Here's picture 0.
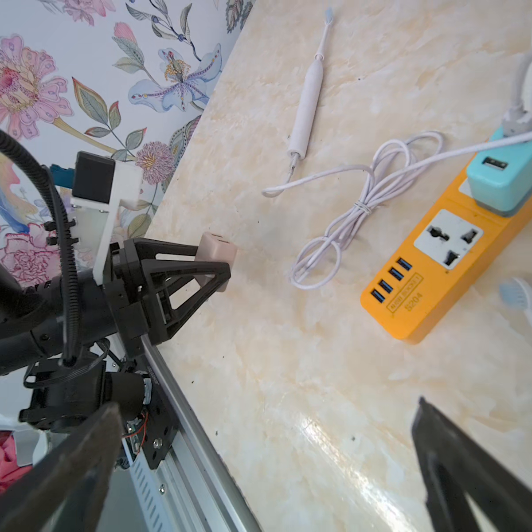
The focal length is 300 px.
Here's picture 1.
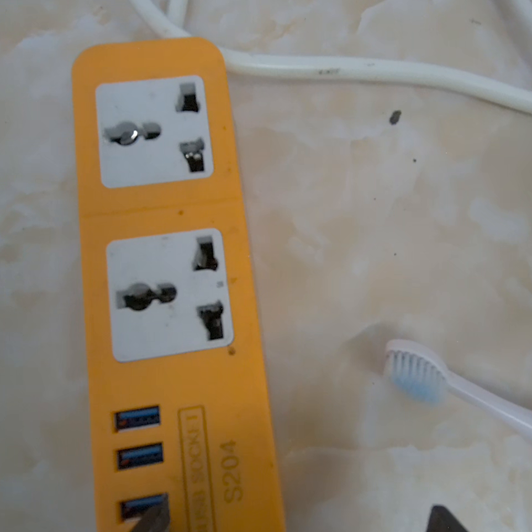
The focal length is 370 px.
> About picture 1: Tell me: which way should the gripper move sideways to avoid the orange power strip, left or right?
right
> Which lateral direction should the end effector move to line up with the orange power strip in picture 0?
right
